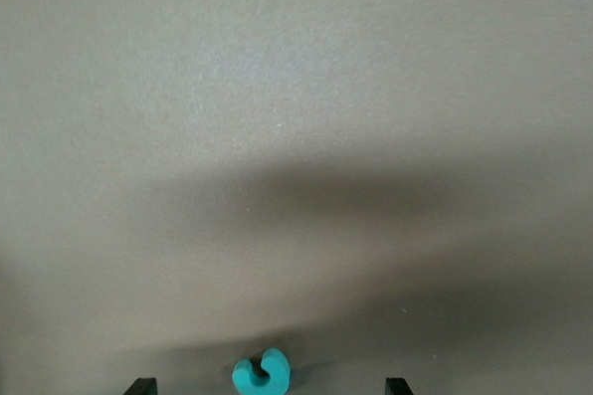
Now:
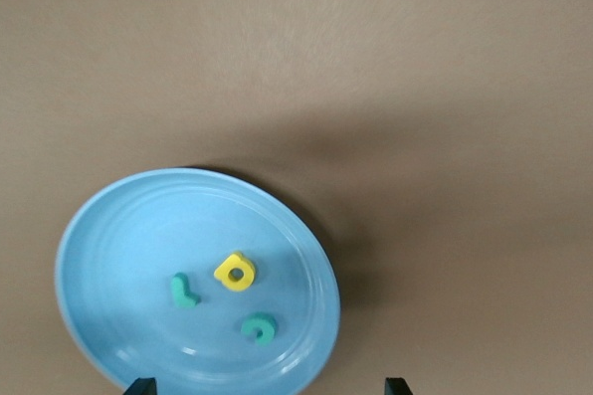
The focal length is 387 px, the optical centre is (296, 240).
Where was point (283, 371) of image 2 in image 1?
out of view
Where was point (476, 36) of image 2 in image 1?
out of view
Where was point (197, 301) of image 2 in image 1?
out of view
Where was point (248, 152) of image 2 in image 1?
out of view
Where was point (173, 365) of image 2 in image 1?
out of view
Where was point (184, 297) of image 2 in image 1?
out of view
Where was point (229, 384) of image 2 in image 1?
out of view
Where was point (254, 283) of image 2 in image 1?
out of view
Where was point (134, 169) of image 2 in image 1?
out of view
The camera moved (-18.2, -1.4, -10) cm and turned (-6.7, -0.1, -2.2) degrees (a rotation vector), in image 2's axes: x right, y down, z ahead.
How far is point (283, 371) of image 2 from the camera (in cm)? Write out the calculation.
Match in image 1: out of view, so can't triangulate
Depth ≈ 29.5 cm
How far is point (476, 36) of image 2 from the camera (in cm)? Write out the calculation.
Match in image 1: out of view, so can't triangulate
Depth ≈ 21.9 cm
